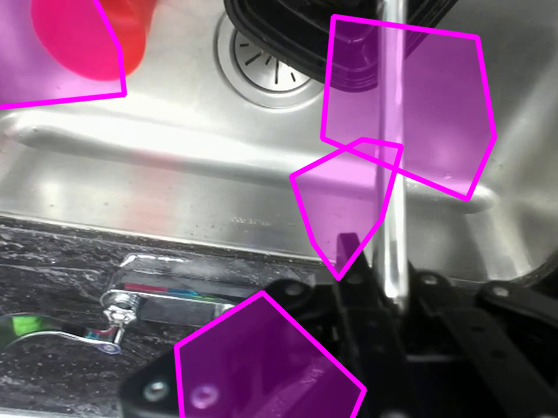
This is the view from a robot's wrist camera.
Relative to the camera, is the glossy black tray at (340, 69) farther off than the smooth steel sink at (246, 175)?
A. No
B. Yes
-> A. No
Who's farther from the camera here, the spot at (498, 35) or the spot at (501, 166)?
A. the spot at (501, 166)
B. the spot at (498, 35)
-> A. the spot at (501, 166)
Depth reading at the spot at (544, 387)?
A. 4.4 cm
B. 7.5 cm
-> B. 7.5 cm
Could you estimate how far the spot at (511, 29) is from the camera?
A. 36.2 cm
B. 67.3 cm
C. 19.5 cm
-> A. 36.2 cm
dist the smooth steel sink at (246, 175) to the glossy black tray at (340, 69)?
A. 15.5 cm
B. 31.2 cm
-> A. 15.5 cm
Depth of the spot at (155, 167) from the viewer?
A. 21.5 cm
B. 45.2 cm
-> B. 45.2 cm
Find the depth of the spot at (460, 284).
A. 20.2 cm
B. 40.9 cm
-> B. 40.9 cm
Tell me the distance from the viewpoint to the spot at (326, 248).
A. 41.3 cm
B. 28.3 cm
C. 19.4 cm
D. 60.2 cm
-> A. 41.3 cm
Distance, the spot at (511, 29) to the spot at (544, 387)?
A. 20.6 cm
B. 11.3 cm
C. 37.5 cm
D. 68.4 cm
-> C. 37.5 cm
